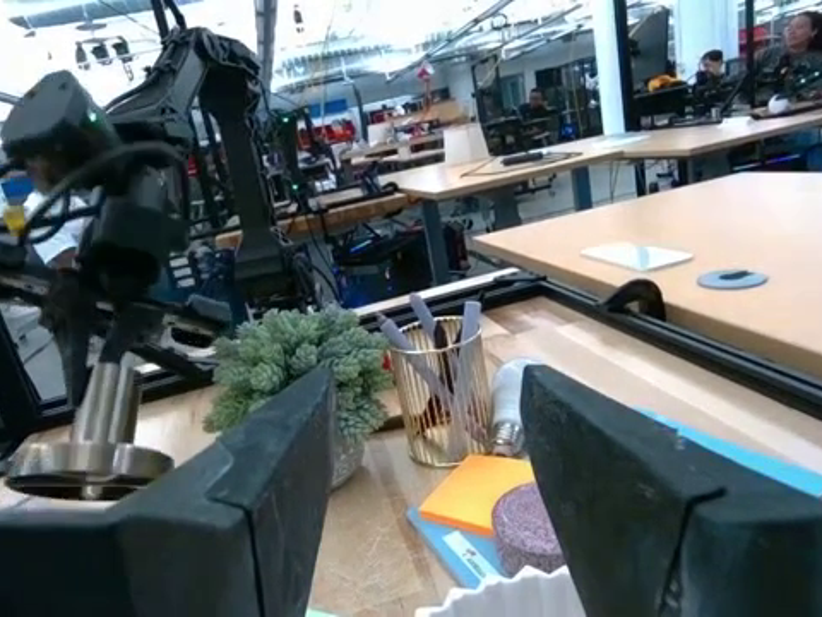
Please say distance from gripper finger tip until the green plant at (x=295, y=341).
0.363m
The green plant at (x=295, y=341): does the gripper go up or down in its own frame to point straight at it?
down
